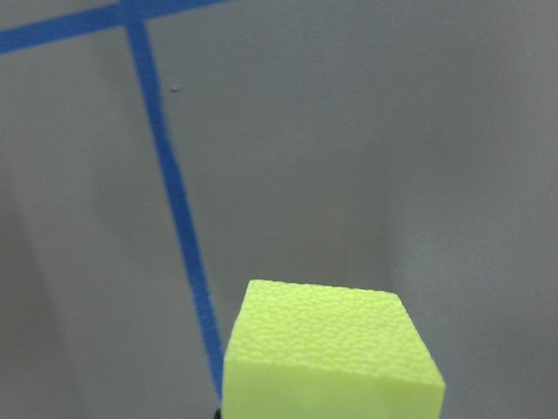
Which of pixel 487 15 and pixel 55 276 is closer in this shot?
pixel 487 15

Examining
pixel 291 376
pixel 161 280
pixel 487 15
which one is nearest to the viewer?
pixel 291 376

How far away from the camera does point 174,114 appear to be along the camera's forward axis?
0.196 m

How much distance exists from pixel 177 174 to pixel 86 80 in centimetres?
6.2

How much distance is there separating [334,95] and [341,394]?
0.450 ft

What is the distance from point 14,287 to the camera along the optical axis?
8.74 inches

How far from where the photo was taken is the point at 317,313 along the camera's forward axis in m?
0.115

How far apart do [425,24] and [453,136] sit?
0.052 m

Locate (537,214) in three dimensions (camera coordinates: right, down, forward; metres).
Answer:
(0.126, 0.003, 0.195)

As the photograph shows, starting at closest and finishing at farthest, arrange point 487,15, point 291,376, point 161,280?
point 291,376, point 487,15, point 161,280

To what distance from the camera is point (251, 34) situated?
0.611 ft

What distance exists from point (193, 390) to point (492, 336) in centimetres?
16.4

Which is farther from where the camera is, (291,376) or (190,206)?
(190,206)

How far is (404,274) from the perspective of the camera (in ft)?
0.674

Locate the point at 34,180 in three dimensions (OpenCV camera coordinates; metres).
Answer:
(-0.127, -0.014, 0.208)

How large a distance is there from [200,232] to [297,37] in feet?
0.348

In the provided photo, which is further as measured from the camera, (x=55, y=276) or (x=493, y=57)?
(x=55, y=276)

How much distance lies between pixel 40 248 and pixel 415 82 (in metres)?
0.209

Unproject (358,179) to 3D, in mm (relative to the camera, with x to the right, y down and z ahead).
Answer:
(39, -14, 197)

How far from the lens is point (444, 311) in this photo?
20.8 cm

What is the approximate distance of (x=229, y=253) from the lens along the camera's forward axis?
0.209 meters

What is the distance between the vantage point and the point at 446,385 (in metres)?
0.216

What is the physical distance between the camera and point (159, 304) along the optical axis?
8.55 inches
